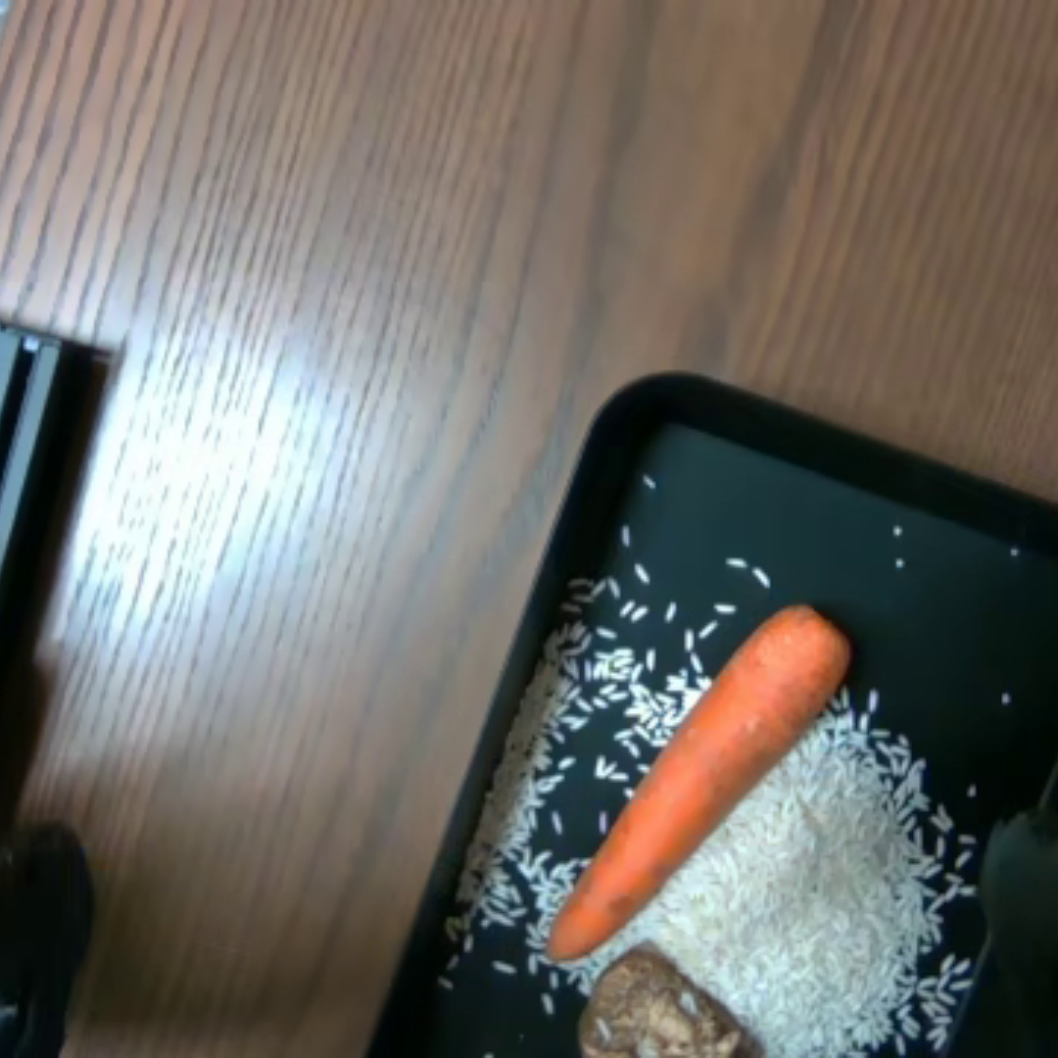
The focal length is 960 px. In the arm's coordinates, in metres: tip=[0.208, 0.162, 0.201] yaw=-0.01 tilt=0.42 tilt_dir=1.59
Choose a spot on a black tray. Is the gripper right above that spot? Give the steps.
Black tray: at (1038, 606)
Going straight down, the gripper lands at: (544, 618)
Offset right in the picture: about 0.155 m
Offset up in the picture: about 0.005 m
Picture right, in the arm's axes = (cos(yaw), sin(yaw)) = (cos(-0.01), sin(-0.01)) = (1.000, -0.010)
Picture up, in the arm's axes = (-sin(yaw), cos(yaw)) = (0.010, 1.000)
Move = offset right * picture right + offset up * picture up = 0.155 * (1.000, -0.010) + 0.005 * (0.010, 1.000) = (0.155, 0.003) m
Target = tip + move = (0.208, 0.162) + (0.155, 0.003) = (0.363, 0.165) m
Distance to move = sqrt(0.155^2 + 0.003^2) = 0.155 m
Lined up (within 0.02 m)? 0.155 >= 0.02, so no
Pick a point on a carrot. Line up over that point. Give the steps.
Carrot: at (762, 703)
Going straight down, the gripper lands at: (544, 618)
Offset right in the picture: about 0.063 m
Offset up in the picture: about -0.022 m
Picture right, in the arm's axes = (cos(yaw), sin(yaw)) = (cos(-0.01), sin(-0.01)) = (1.000, -0.010)
Picture up, in the arm's axes = (-sin(yaw), cos(yaw)) = (0.010, 1.000)
Move = offset right * picture right + offset up * picture up = 0.063 * (1.000, -0.010) + (-0.022) * (0.010, 1.000) = (0.063, -0.023) m
Target = tip + move = (0.208, 0.162) + (0.063, -0.023) = (0.271, 0.139) m
Distance to move = sqrt(0.063^2 + (-0.023)^2) = 0.067 m
Lined up before moving (within 0.02 m)? 0.067 >= 0.02, so no
